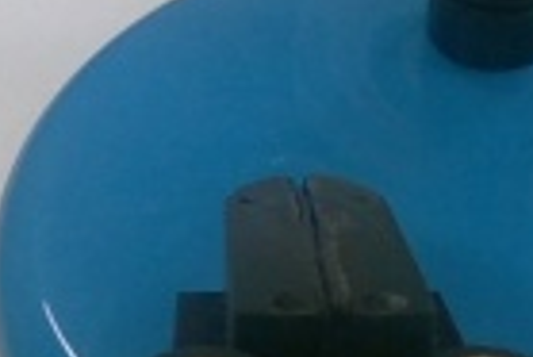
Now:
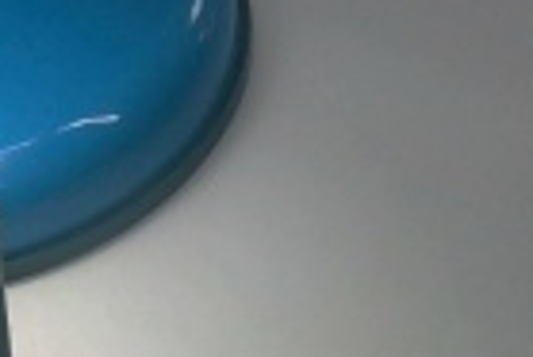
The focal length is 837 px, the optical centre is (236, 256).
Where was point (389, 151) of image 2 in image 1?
out of view
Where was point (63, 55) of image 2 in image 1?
out of view
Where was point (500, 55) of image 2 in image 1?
out of view
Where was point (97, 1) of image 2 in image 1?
out of view
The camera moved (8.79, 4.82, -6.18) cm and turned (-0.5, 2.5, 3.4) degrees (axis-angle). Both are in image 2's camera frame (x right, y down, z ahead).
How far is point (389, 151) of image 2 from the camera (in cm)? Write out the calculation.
In image 1: out of view, so can't triangulate
Depth ≈ 19.0 cm
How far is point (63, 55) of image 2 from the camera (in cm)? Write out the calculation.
In image 1: out of view, so can't triangulate
Depth ≈ 18.4 cm
